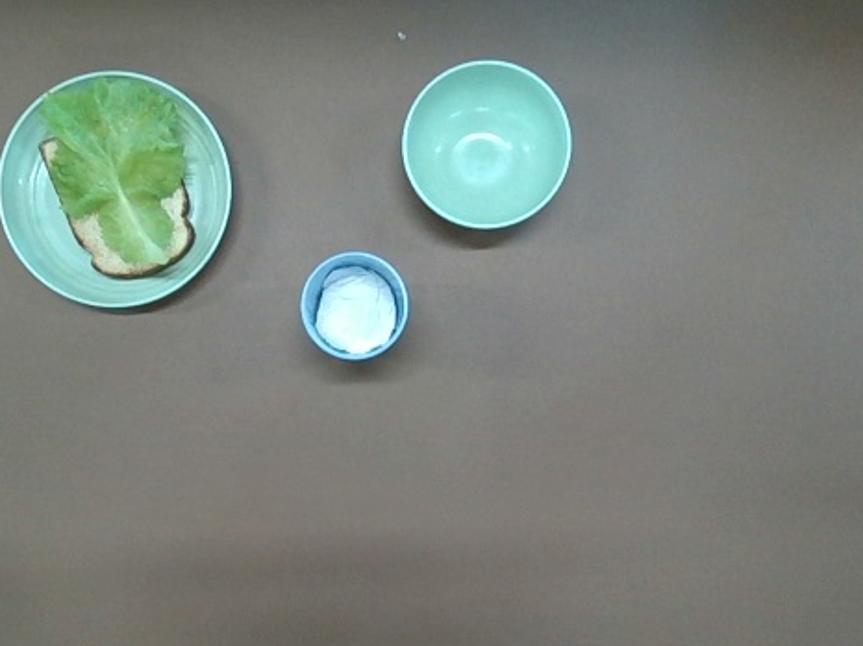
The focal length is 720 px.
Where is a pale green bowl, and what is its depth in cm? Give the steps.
Position in the image: (487, 132)
Edge pixels: (402, 145), (571, 145)
Size in the image = 571 - 402 = 169 px
Physical size ≈ 13.6 cm
Depth = focal length × physical size / size in the image = 720 × 13.6 / 169 = 57.9 cm
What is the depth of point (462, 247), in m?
0.628
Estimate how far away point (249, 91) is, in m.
0.627
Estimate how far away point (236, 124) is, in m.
0.628
